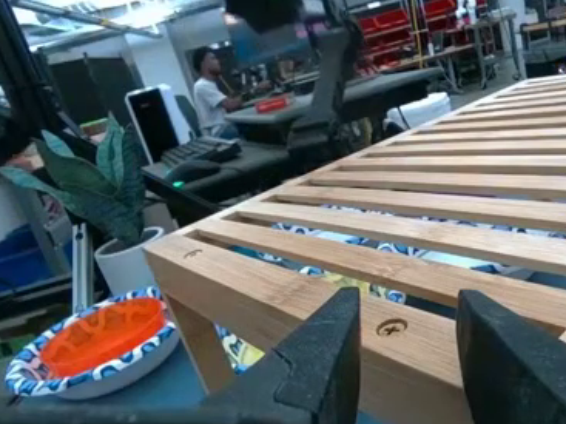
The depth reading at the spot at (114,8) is 4783 millimetres.
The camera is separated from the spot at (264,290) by 192 millimetres.
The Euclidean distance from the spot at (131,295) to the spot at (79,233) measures 186 millimetres.
